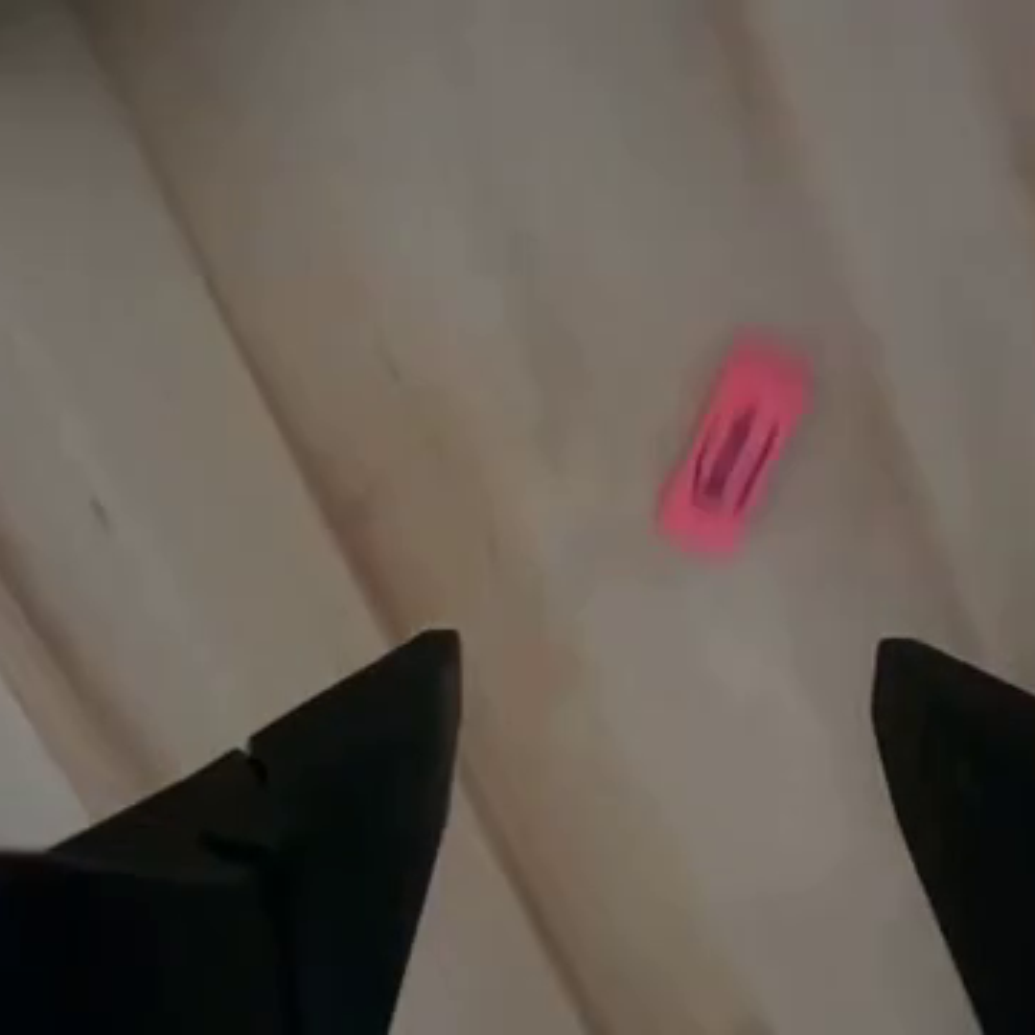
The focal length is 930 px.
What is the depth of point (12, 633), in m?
0.236
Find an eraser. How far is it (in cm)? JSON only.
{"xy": [731, 447], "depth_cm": 23.3}
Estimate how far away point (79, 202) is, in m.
0.215
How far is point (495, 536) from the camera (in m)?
0.237
